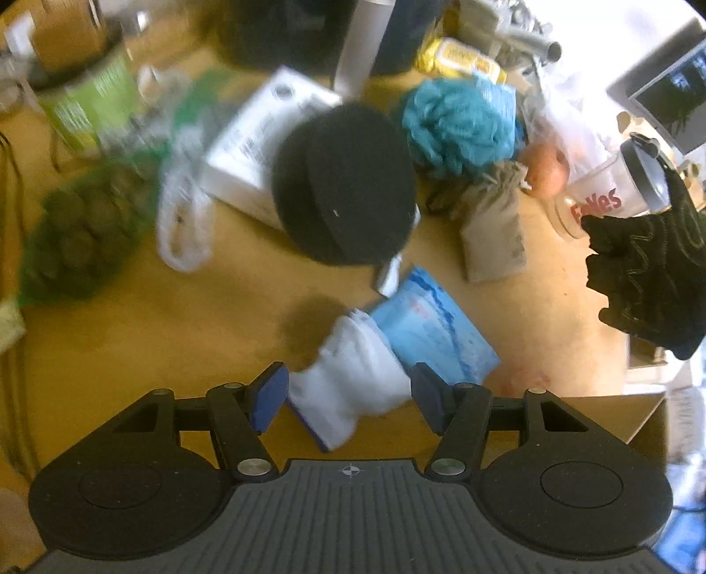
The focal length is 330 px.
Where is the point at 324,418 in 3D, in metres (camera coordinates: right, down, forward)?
(-0.018, 0.088, 0.220)

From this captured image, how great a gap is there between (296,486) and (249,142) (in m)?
0.239

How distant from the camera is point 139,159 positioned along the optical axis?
0.720 feet

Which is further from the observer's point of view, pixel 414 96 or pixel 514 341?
pixel 514 341

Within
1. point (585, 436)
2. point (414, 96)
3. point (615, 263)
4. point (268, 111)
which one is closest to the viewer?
point (585, 436)

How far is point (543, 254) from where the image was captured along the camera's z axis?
0.373 m

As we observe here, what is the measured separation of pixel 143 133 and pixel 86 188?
0.078 metres

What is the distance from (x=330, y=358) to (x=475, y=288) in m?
0.182

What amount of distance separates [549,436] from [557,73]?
1.770 ft

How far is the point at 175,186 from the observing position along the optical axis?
0.229 metres

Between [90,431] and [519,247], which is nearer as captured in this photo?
[90,431]

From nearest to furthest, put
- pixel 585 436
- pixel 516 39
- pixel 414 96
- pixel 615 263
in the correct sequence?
1. pixel 585 436
2. pixel 615 263
3. pixel 414 96
4. pixel 516 39

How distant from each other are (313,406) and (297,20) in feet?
1.130

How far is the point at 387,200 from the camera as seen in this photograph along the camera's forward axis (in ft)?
0.785

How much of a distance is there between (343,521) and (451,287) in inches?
11.53

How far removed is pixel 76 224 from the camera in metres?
0.182

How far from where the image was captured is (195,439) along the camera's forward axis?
0.221 m

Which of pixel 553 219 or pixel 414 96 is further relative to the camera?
pixel 553 219

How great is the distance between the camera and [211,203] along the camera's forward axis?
25.6 centimetres

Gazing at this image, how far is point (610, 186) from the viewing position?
284mm

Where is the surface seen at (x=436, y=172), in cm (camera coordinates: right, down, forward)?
(8.8, -12.3, 30.8)

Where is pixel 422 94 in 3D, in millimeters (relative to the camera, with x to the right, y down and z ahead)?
(66, -183, 255)

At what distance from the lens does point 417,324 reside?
0.902 feet
